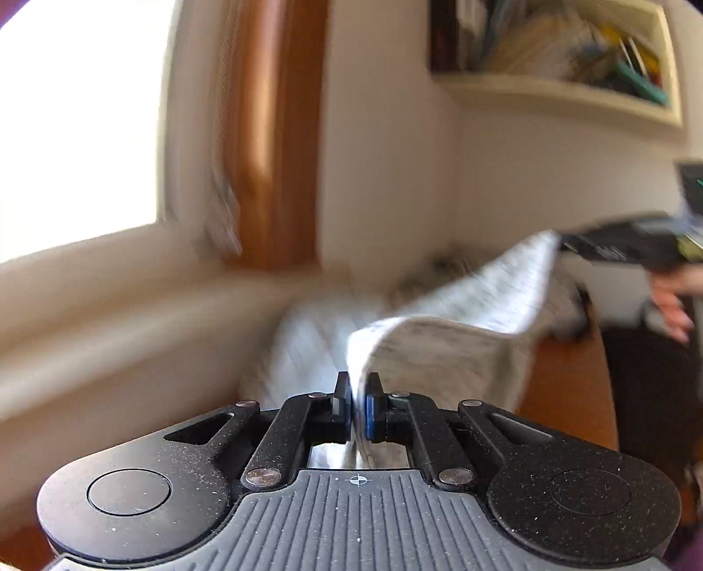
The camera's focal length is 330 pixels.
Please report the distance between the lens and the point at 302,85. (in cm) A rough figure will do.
30 centimetres

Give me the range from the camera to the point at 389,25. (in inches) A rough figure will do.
16 inches

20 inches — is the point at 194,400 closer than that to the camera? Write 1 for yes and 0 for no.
1

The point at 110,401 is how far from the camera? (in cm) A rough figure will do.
23 centimetres

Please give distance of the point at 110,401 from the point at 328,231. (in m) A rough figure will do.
0.34 metres

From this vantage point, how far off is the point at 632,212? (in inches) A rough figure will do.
23 inches

